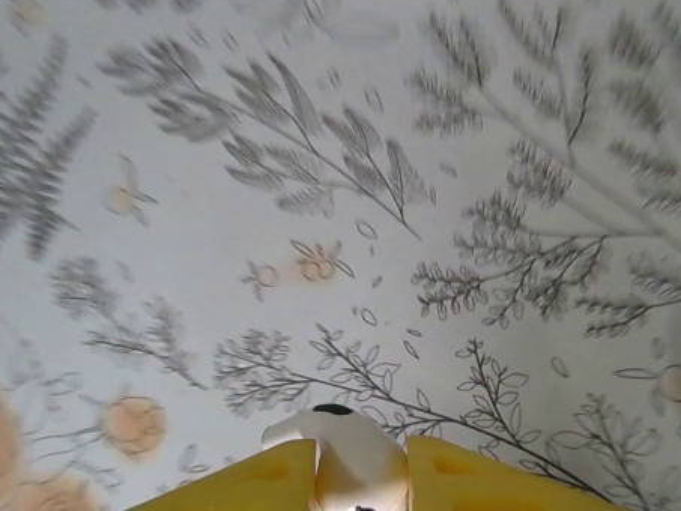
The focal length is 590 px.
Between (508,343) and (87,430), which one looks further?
(87,430)

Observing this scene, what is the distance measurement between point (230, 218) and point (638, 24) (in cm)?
12.2

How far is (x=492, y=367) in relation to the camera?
151 millimetres

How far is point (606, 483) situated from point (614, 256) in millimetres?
56

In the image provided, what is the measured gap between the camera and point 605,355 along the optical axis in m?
0.145

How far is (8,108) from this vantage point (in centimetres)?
18.9

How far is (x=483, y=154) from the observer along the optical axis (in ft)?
0.512

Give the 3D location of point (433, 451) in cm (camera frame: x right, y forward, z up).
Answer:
(1.3, 8.4, -2.8)

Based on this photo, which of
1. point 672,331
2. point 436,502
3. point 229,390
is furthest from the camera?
point 229,390

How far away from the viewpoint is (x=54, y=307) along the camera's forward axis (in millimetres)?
178

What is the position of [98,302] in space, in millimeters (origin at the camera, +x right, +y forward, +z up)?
(-72, 175, -14)

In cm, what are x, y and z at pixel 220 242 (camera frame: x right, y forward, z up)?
(-3.4, 16.9, 0.4)

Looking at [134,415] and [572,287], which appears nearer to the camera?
[572,287]

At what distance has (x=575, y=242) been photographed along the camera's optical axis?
0.490 ft

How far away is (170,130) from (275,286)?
0.058 metres

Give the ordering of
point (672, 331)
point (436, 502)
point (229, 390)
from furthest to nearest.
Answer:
point (229, 390)
point (672, 331)
point (436, 502)

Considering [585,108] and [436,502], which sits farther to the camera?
[585,108]

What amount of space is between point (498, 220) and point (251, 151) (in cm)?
7.2

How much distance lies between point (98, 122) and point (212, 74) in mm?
39

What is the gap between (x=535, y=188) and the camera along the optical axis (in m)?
0.152

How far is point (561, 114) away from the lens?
15.3cm

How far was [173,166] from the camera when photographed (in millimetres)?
175

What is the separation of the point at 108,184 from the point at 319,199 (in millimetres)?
66
